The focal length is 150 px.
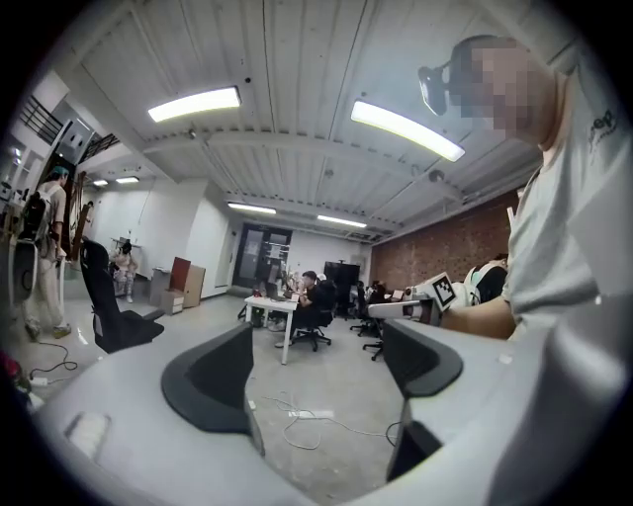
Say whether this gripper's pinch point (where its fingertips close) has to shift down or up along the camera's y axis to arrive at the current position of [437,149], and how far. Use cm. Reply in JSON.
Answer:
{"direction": "up", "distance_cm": 106.9}

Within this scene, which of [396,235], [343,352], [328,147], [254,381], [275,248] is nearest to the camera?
[254,381]

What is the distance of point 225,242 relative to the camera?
13.731 ft

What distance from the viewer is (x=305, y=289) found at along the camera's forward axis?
2410 millimetres

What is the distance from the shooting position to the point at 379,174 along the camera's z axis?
2.251 meters

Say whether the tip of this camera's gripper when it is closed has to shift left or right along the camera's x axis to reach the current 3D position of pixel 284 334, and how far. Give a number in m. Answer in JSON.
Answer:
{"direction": "left", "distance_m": 0.668}

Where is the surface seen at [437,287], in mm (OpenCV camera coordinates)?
(232, 73, 244)

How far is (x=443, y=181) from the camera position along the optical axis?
6.380ft

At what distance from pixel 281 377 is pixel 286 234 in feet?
14.618

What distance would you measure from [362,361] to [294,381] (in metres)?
1.113

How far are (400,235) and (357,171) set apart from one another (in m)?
2.441

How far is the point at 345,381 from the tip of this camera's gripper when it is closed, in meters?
1.954

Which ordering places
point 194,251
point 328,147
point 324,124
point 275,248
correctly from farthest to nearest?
point 275,248
point 194,251
point 328,147
point 324,124

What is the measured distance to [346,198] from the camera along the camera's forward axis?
322.5 cm

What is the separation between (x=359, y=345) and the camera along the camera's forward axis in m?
2.413

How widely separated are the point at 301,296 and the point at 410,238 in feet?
10.050

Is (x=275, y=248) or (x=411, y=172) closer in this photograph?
(x=411, y=172)

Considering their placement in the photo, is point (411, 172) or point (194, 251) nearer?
point (411, 172)

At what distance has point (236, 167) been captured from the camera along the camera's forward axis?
247.2 centimetres

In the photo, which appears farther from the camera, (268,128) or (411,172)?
(411,172)

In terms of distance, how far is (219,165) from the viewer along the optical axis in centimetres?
231.9

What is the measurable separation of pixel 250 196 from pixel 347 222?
2631mm

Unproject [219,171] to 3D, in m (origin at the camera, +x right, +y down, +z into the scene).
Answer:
(-2.098, -1.642, 2.529)

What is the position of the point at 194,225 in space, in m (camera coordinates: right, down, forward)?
(-2.721, -0.529, 2.636)

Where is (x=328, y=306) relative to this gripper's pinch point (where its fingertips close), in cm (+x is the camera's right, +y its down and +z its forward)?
(14.1, 90.4, 229.6)

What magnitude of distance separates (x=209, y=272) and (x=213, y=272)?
204 millimetres

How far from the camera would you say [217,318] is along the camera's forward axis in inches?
96.81
